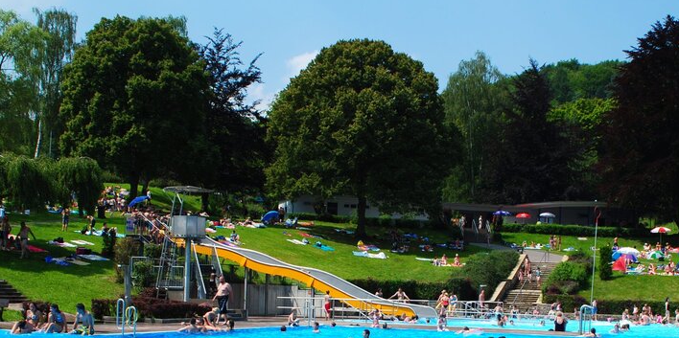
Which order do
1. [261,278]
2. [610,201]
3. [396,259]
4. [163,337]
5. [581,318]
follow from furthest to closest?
[610,201] → [396,259] → [261,278] → [581,318] → [163,337]

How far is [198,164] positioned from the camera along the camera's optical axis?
59.3 metres

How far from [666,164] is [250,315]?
37.3 meters

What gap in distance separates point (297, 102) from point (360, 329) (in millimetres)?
30535

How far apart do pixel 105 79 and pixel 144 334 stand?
112 ft

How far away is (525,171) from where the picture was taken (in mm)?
78519

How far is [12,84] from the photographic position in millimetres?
59172

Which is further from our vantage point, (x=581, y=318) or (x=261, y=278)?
(x=261, y=278)

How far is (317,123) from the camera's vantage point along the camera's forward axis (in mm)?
57538

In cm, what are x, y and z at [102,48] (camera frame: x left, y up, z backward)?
(1532, 779, -5804)

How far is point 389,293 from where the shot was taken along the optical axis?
41.8 meters

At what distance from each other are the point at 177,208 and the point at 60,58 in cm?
1633

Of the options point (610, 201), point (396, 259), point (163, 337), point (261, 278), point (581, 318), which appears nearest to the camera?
point (163, 337)

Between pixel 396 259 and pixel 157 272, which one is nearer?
pixel 157 272

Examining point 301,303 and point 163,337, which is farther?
point 301,303

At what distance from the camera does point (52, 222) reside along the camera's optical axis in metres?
47.7

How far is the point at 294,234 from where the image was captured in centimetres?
5338

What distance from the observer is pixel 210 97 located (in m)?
67.2

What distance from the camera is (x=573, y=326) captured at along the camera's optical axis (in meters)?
37.4

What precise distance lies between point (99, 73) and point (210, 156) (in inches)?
345

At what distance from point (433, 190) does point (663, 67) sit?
2151 cm

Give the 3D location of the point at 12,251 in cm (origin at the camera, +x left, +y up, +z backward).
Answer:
(1364, -349, -3734)

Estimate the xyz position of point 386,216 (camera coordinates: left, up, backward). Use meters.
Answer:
(-3.56, -3.59, -64.63)
